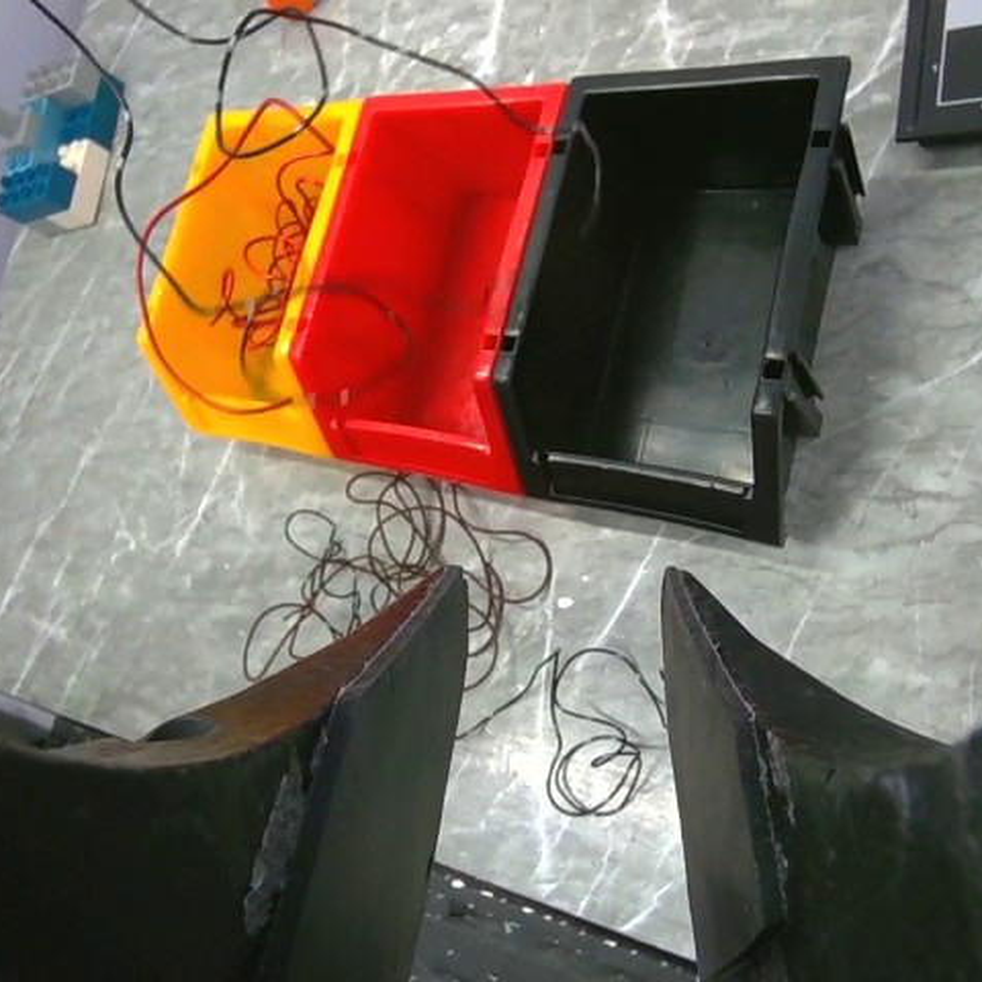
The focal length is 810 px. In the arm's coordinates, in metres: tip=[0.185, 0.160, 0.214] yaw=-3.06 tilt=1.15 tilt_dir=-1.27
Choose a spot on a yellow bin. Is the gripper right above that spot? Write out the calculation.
Yellow bin: pixel (232, 213)
Going straight down, the gripper lands at: (806, 630)
Gap right in the picture ≈ -0.306 m
Gap up in the picture ≈ 0.243 m
Picture right, in the arm's axes = (cos(yaw), sin(yaw)) = (cos(-3.06), sin(-3.06)) = (-0.997, -0.082)
Picture up, in the arm's axes = (-sin(yaw), cos(yaw)) = (0.082, -0.997)
Move = gap right * picture right + gap up * picture up = -0.306 * (-0.997, -0.082) + 0.243 * (0.082, -0.997) = (0.325, -0.217) m
Goal = tip + move = (0.185, 0.160) + (0.325, -0.217) = (0.510, -0.057) m
Distance to move = sqrt(0.325^2 + (-0.217)^2) = 0.391 m
Lined up (within 0.02 m)? 0.391 >= 0.02, so no
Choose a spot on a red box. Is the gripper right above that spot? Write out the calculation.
Red box: pixel (440, 185)
Going straight down, the gripper lands at: (806, 630)
Gap right in the picture ≈ -0.182 m
Gap up in the picture ≈ 0.245 m
Picture right, in the arm's axes = (cos(yaw), sin(yaw)) = (cos(-3.06), sin(-3.06)) = (-0.997, -0.082)
Picture up, in the arm's axes = (-sin(yaw), cos(yaw)) = (0.082, -0.997)
Move = gap right * picture right + gap up * picture up = -0.182 * (-0.997, -0.082) + 0.245 * (0.082, -0.997) = (0.202, -0.229) m
Goal = tip + move = (0.185, 0.160) + (0.202, -0.229) = (0.387, -0.069) m
Distance to move = sqrt(0.202^2 + (-0.229)^2) = 0.305 m
Lined up (within 0.02 m)? 0.305 >= 0.02, so no
